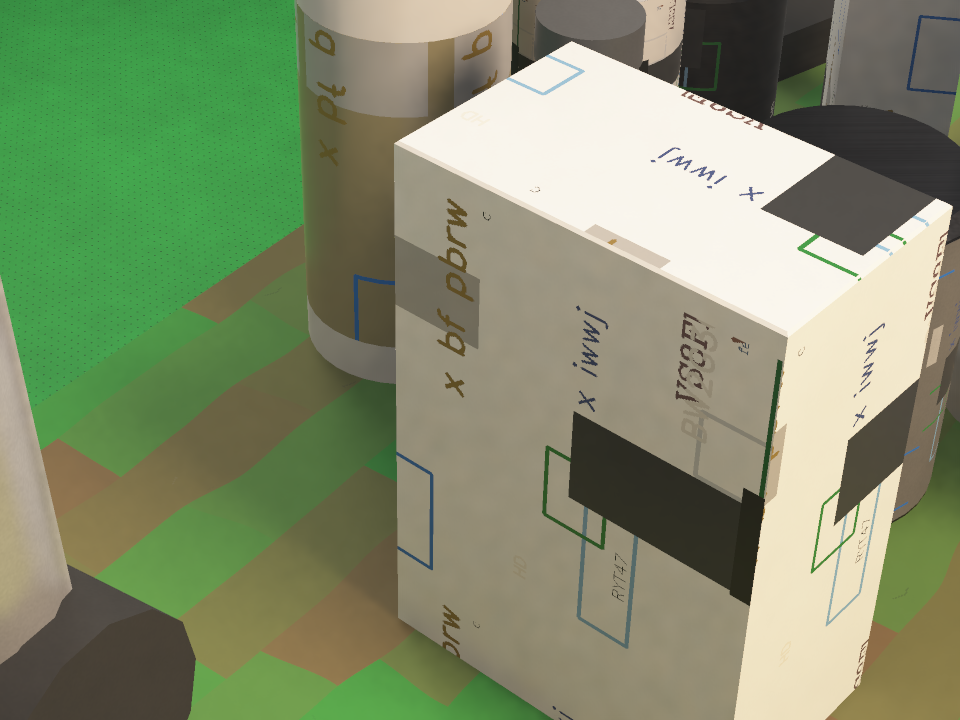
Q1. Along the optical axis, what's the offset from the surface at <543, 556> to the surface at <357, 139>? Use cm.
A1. 9.1 cm.

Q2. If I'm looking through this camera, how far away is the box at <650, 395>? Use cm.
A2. 45.8 cm.

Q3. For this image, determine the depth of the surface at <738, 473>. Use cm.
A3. 45.1 cm.

